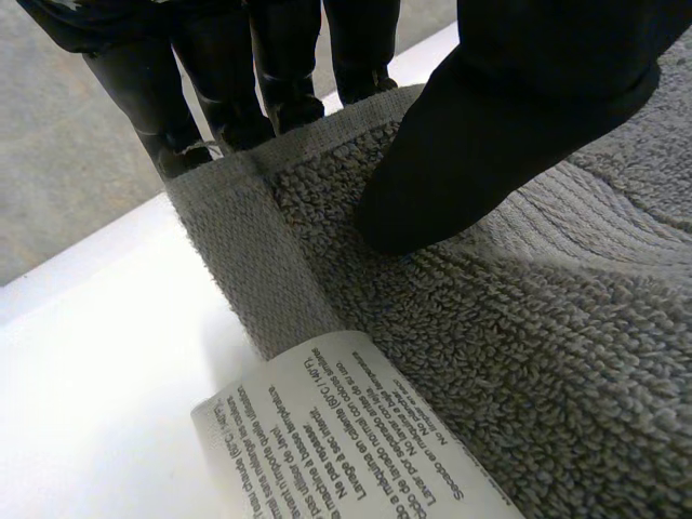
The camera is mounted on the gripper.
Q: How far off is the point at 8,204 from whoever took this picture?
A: 0.469 m
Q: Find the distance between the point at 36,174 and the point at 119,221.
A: 0.096 m
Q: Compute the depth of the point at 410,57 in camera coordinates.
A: 0.569 m
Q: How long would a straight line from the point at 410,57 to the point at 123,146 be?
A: 0.383 m
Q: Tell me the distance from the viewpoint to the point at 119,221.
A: 0.508 m
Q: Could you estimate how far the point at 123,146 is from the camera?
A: 0.499 m
